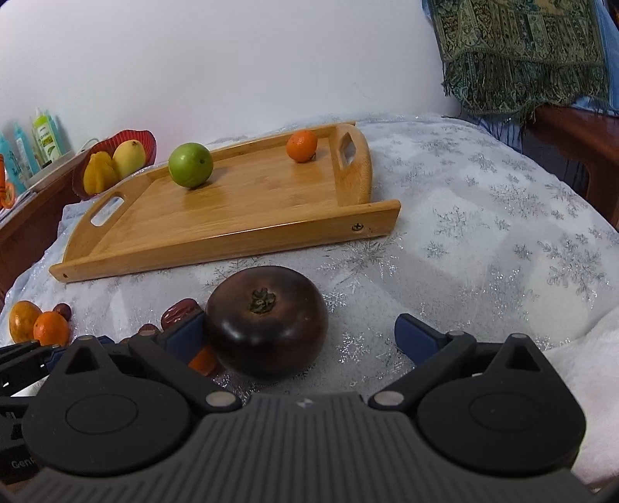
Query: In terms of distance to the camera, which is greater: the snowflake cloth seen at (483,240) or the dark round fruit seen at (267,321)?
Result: The snowflake cloth is further away.
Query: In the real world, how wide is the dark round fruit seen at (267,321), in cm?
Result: Around 5.6 cm across.
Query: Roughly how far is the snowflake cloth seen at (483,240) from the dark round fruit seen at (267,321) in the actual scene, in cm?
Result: Just about 17.1 cm.
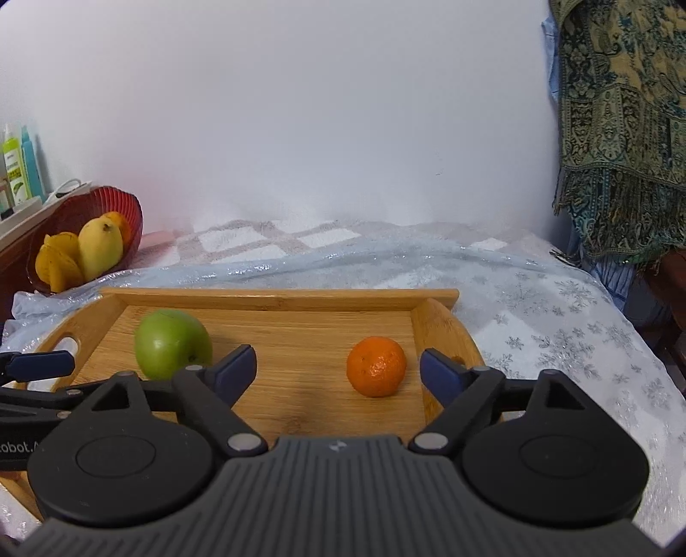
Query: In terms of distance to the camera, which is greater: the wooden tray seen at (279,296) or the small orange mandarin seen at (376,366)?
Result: The wooden tray is further away.
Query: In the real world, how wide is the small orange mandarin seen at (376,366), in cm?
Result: Around 4.0 cm across.
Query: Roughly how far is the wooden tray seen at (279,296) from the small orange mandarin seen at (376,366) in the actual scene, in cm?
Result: Just about 12.5 cm.
